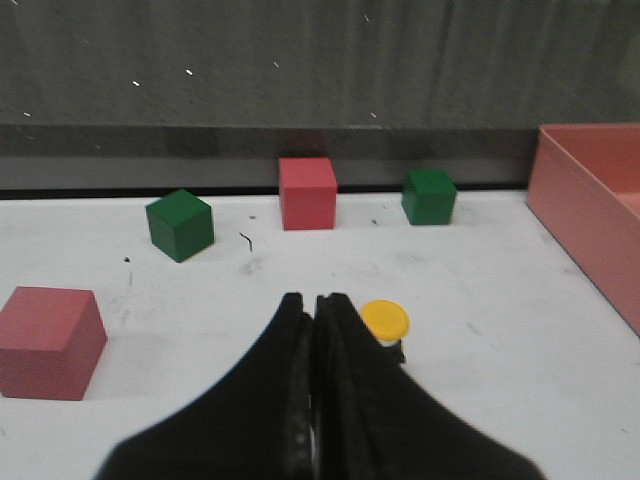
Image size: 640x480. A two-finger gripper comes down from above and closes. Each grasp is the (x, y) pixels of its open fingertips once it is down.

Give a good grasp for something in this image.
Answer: [[141, 238], [218, 220]]

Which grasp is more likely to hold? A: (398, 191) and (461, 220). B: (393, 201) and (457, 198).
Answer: B

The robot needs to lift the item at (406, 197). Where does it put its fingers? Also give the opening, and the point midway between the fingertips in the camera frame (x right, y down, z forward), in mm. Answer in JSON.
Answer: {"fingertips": [[389, 199], [462, 202]], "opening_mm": 90, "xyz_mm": [128, -20, 596]}

